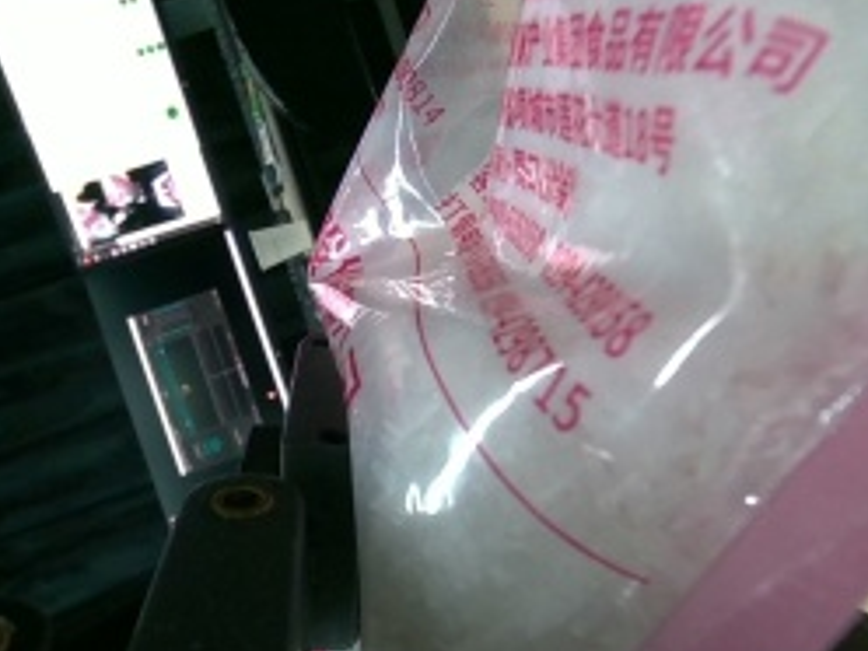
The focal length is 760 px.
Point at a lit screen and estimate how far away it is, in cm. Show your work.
Location: (96, 117)
Edges: (21, 123), (177, 71)
Size in the image = √((177 - 21)² + (123 - 71)²) = 164 px
Physical size ≈ 35.3 cm
Distance from the camera = focal length · physical size / size in the image = 760 · 35.3 / 164 = 163.6 cm
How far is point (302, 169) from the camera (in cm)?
119.9
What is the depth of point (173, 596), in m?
0.065
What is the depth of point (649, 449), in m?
0.067
